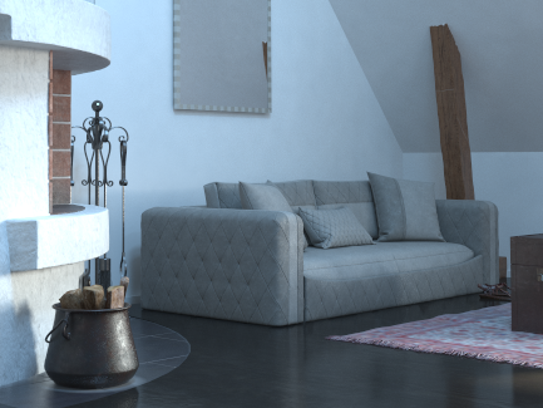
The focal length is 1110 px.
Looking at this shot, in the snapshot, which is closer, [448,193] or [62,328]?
[62,328]

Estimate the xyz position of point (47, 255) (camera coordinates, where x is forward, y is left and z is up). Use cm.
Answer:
(452, 92, -21)

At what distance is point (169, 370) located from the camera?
15.8ft

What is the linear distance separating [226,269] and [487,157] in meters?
3.28

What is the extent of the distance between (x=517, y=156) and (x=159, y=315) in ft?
11.4

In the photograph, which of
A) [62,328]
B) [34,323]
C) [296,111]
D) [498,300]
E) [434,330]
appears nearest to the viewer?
[62,328]

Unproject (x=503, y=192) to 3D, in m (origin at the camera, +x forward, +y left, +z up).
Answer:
(8.71, -1.77, 0.10)

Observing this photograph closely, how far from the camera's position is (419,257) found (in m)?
7.19

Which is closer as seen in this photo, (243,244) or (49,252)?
(49,252)

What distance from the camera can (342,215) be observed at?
7.24 metres

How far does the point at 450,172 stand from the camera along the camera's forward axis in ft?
27.2

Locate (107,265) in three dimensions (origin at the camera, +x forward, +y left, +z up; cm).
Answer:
(614, 91, -34)

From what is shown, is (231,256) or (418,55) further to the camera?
(418,55)

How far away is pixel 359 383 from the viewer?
4.57m

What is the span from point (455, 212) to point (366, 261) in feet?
4.21

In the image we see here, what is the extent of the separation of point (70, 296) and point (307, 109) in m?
4.13

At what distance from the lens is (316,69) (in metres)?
8.36

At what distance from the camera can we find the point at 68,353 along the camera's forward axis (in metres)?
4.39

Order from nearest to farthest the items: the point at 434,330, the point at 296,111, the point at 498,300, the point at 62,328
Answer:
the point at 62,328 < the point at 434,330 < the point at 498,300 < the point at 296,111

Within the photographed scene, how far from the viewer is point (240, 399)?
4.23m

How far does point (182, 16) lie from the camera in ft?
23.6

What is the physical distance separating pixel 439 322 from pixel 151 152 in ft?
6.85

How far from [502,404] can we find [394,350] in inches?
46.0
